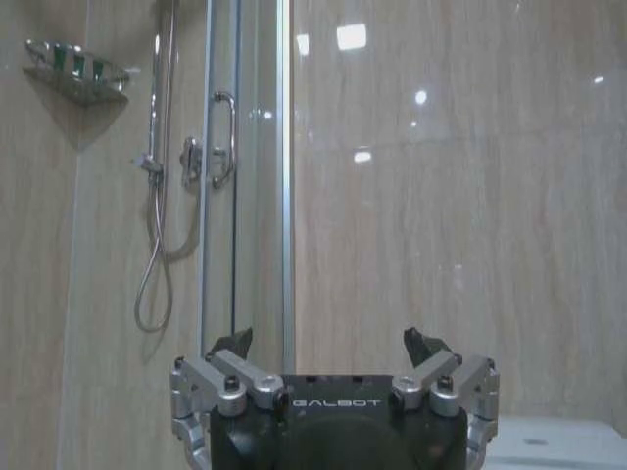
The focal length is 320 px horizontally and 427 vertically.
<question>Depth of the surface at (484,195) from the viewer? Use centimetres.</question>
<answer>approx. 96.0 cm</answer>
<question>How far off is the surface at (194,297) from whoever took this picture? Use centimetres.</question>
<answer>approx. 105.7 cm</answer>
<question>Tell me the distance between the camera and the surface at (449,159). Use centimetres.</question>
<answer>approx. 99.8 cm</answer>
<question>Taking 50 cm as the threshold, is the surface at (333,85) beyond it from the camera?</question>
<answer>yes</answer>
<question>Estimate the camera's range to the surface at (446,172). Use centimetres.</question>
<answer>approx. 99.5 cm</answer>
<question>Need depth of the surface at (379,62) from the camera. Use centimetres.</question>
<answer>approx. 107.8 cm</answer>
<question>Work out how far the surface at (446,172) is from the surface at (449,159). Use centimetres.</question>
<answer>approx. 3.5 cm</answer>
